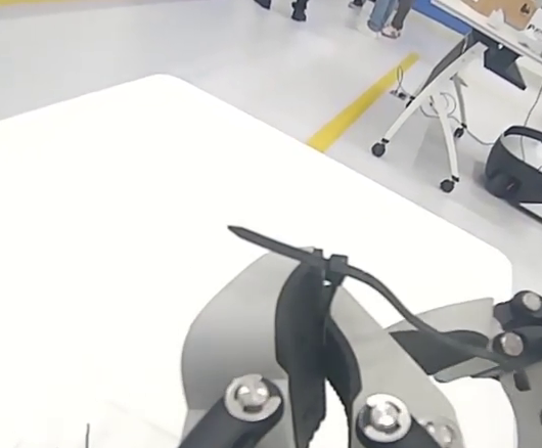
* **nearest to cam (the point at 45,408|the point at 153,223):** point at 45,408
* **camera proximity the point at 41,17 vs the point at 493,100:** point at 41,17
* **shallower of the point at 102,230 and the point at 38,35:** point at 102,230
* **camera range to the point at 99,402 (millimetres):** 316
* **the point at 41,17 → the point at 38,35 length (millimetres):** 224
